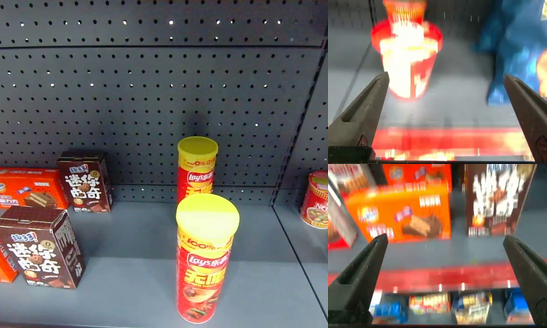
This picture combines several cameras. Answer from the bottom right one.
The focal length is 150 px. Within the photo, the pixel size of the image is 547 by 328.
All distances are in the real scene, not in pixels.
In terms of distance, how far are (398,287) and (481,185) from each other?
0.659ft

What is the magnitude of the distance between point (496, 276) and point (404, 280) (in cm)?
14.7

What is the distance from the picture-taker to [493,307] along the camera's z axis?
23.47 inches

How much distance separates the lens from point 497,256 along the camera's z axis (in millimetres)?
251

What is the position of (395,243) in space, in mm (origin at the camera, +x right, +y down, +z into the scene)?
(-85, -5, 300)

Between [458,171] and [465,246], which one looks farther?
[458,171]

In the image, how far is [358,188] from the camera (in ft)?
1.317

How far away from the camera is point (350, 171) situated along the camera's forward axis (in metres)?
0.373

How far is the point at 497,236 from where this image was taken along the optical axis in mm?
283

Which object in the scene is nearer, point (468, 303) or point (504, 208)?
point (504, 208)

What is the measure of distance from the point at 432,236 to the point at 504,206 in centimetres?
13.5

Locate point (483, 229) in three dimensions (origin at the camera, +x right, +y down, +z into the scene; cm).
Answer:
(8.4, -3.0, 27.4)

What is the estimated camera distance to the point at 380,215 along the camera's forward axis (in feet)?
0.836

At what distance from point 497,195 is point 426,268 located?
0.160 meters

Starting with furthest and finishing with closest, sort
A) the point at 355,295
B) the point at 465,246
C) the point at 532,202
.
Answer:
the point at 532,202
the point at 465,246
the point at 355,295

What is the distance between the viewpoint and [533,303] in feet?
0.281

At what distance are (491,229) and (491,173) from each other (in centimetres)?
10.1

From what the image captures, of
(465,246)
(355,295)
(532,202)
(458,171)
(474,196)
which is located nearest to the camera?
(355,295)

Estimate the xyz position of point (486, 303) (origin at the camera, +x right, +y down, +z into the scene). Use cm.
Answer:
(14.9, 17.6, 45.8)

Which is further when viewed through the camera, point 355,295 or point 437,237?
point 437,237

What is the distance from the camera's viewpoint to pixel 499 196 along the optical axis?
0.748ft

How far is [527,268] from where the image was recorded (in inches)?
3.65

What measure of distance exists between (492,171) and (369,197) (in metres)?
0.190
